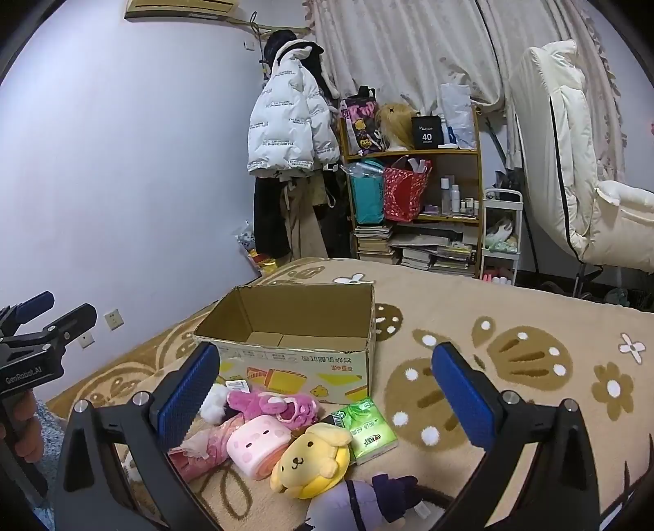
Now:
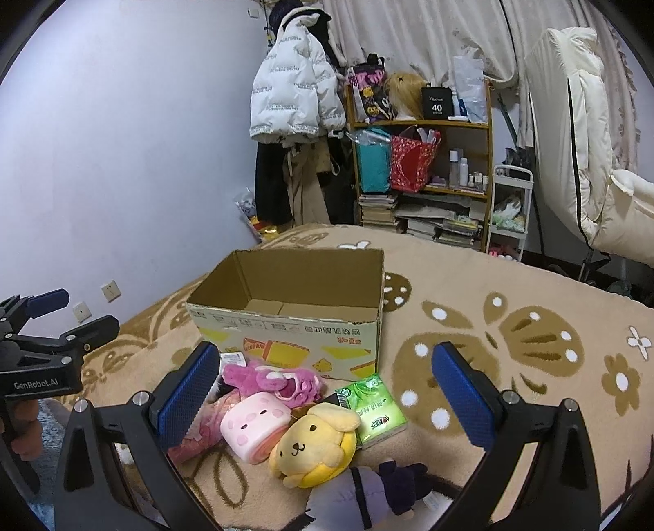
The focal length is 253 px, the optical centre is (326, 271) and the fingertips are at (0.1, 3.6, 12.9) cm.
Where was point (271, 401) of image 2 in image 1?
[273, 422]
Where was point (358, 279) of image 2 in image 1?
[350, 311]
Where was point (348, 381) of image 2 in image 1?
[343, 405]
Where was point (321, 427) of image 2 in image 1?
[317, 443]
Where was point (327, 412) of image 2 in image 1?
[322, 430]
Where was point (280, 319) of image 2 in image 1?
[279, 350]
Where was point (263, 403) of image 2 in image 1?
[265, 425]
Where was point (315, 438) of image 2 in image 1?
[312, 453]
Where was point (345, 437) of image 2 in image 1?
[339, 451]
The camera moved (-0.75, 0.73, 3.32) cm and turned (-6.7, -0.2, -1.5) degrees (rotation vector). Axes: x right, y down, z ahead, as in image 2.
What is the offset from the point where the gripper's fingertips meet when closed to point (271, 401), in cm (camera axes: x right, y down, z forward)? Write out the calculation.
Match in image 1: (273, 422)
Lens distortion: too large to triangulate
Estimated depth ≈ 23.9 cm
Right of the camera ≈ -5.9 cm
Down from the camera ≈ 13.9 cm
Offset = (right, down, depth) - fingertips = (-5.9, 13.9, 23.9) - (0.1, 3.6, 12.9) = (-6.0, 10.3, 11.0) cm
Between the fingers? no
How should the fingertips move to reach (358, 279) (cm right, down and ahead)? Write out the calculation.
Match in image 1: (350, 311)
Lens distortion: small
Without the rotation = (350, 311) rotated by (6.7, 0.2, 1.5) degrees = (350, 282)
Disparity in x = 350 - 358 = -8 px, too small to triangulate
Estimated depth ≈ 38.0 cm
Right of the camera = (x - centre x) · depth / focal length = (358 - 326) · 38.0 / 253 = 4.8 cm
Down from the camera = (y - centre y) · depth / focal length = (279 - 271) · 38.0 / 253 = 1.2 cm
Offset = (right, down, depth) - fingertips = (4.8, 1.2, 38.0) - (0.1, 3.6, 12.9) = (4.7, -2.4, 25.1) cm
Between the fingers? no
